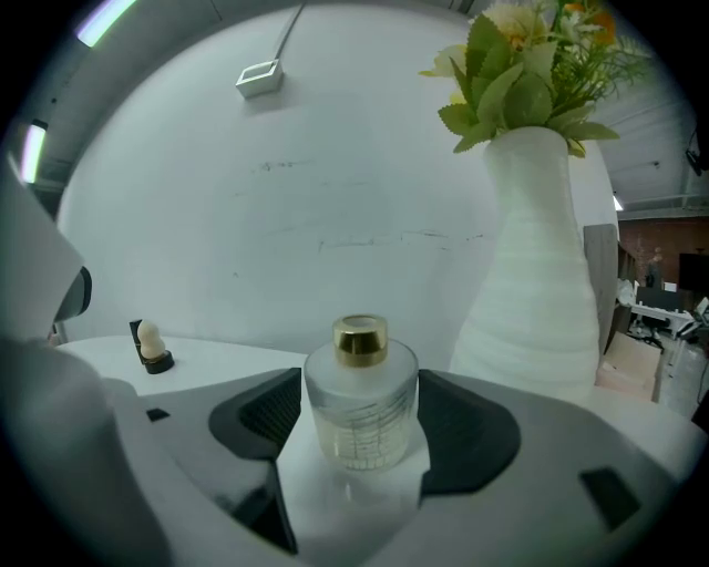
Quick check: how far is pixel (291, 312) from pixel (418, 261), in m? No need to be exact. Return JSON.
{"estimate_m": 0.23}
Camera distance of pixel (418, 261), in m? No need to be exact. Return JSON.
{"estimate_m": 0.27}
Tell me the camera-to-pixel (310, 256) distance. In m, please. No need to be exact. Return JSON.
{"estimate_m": 0.26}
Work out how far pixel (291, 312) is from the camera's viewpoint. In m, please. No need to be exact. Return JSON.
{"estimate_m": 0.27}
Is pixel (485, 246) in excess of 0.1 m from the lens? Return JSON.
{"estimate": true}
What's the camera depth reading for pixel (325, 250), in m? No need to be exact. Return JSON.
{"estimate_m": 0.26}
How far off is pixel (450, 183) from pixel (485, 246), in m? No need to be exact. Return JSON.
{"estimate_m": 0.14}
